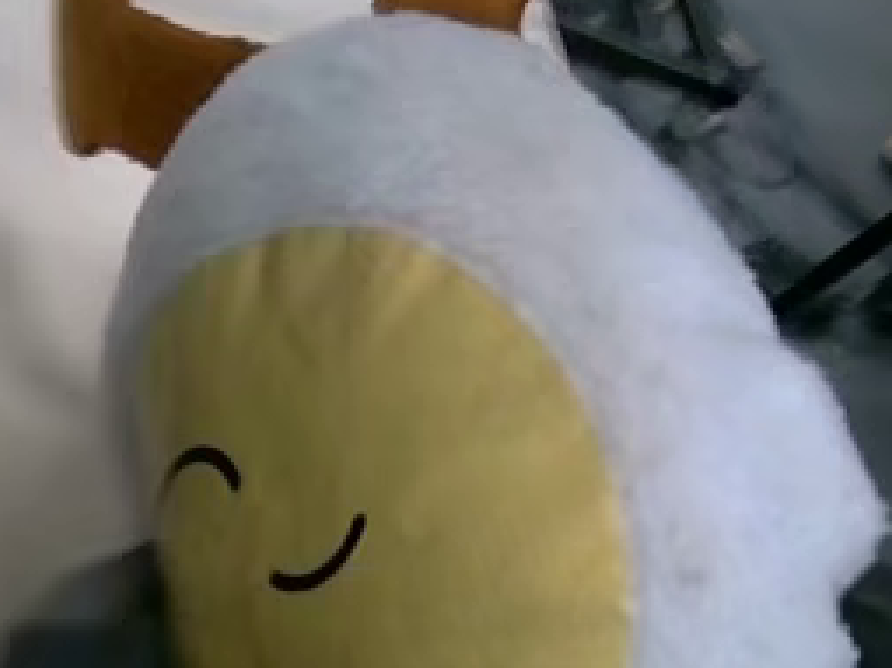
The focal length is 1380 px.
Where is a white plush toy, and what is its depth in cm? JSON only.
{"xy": [512, 505], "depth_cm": 6.9}
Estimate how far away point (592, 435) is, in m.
0.07
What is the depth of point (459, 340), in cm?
7.4
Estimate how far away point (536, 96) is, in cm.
8.9
